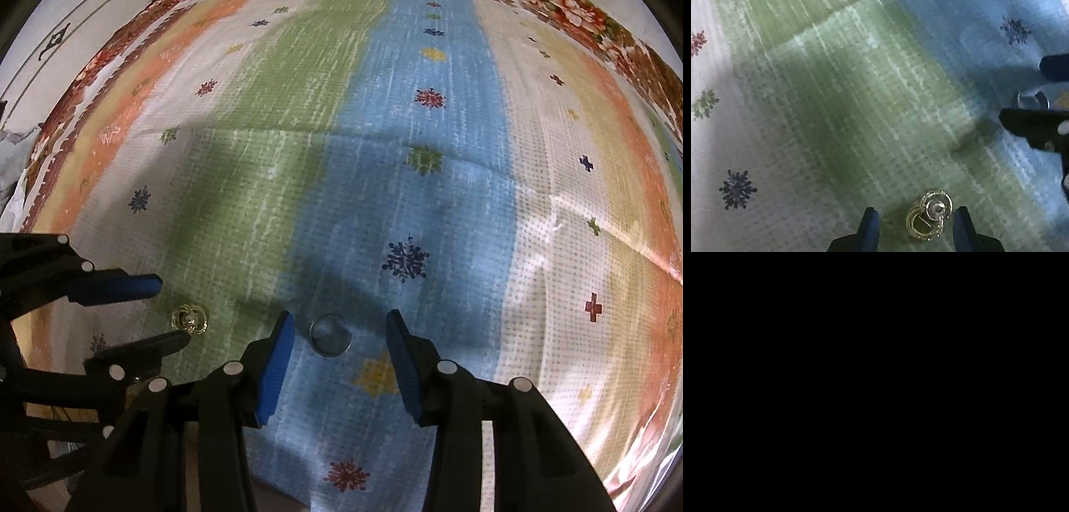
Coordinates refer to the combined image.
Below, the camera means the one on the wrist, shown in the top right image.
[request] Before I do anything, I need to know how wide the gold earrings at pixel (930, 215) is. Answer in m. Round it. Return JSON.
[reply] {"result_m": 0.02}
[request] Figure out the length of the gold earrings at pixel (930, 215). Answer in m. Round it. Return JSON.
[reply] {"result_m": 0.03}
